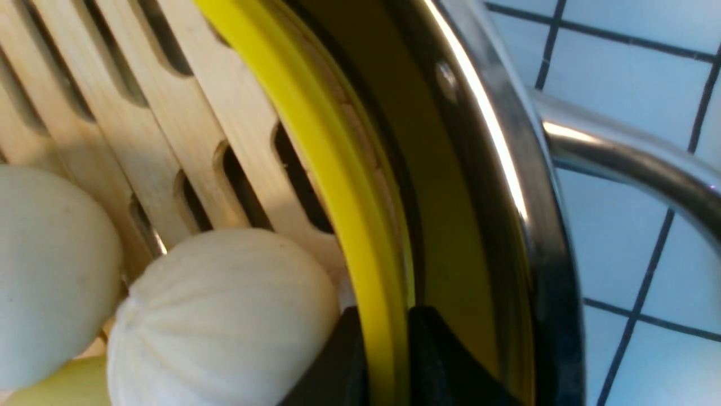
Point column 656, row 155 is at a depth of 14.3 centimeters.
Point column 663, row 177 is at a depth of 14.3 centimeters.
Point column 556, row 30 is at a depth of 14.3 centimeters.
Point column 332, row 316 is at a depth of 10.3 centimeters.
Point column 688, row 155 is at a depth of 14.2 centimeters.
